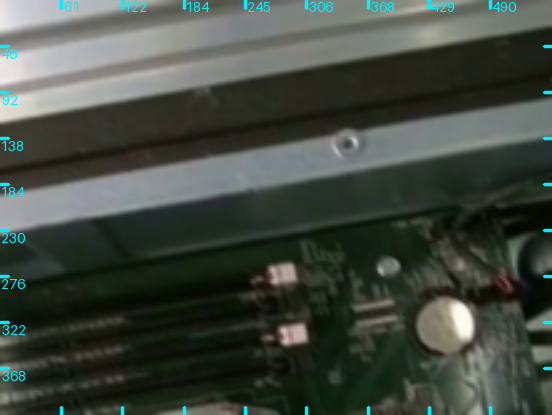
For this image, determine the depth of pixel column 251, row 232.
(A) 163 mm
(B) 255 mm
B
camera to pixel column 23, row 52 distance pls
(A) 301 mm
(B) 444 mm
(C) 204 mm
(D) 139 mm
A
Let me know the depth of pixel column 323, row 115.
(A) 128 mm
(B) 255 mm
A
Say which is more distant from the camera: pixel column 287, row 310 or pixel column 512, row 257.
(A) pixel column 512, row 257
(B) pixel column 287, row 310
A
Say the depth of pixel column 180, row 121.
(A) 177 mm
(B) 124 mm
B
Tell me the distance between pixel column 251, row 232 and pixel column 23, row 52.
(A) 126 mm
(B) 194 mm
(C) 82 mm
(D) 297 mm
A
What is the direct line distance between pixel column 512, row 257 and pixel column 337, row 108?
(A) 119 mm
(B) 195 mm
B
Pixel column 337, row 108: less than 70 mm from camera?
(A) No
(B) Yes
A
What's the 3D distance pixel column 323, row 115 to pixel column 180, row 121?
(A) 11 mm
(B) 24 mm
B
